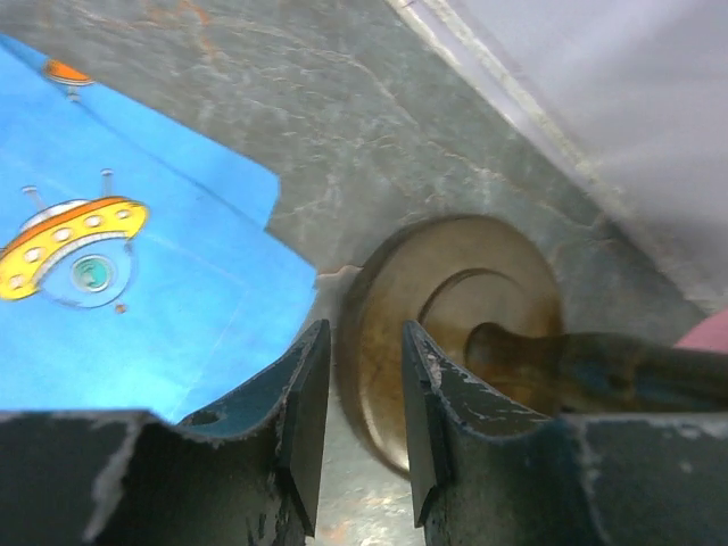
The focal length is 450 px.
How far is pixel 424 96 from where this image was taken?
25.7cm

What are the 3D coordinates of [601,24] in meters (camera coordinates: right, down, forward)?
(0.116, -0.125, 0.221)

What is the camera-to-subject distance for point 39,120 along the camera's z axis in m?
0.16

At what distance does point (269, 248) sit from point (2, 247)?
97 mm

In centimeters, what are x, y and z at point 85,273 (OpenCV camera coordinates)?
(-10.8, 0.1, 16.6)

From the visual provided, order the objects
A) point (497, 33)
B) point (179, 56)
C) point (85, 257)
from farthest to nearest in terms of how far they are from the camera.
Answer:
point (497, 33)
point (179, 56)
point (85, 257)

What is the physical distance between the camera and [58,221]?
16.3cm

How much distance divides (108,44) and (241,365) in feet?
0.47

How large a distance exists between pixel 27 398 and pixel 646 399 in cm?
21.6

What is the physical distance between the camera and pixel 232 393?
90 millimetres

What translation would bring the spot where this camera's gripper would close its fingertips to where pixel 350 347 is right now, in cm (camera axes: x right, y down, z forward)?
(-0.7, 1.7, 6.5)

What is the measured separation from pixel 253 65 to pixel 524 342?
0.18 metres

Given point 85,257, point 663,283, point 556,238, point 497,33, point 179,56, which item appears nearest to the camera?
point 85,257

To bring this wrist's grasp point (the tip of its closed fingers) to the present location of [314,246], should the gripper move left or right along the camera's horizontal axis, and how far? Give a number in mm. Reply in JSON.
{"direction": "left", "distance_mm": 26}

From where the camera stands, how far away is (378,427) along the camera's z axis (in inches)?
8.39

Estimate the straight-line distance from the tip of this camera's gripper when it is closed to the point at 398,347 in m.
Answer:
0.07

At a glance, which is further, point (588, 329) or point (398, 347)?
point (588, 329)

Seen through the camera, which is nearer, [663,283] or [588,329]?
[588,329]

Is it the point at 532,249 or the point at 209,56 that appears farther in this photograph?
the point at 532,249

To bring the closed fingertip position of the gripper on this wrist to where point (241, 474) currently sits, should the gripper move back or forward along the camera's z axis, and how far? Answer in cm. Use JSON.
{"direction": "back", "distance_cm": 10.1}

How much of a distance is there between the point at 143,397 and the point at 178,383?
0.52 inches

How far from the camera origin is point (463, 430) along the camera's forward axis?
0.204ft

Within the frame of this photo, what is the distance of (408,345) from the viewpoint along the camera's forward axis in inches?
4.72

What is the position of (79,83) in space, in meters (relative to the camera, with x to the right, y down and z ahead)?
(-0.115, -0.074, 0.172)

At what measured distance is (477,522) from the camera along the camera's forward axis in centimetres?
5.6

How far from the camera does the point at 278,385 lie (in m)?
0.09

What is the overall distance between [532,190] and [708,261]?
16.7 centimetres
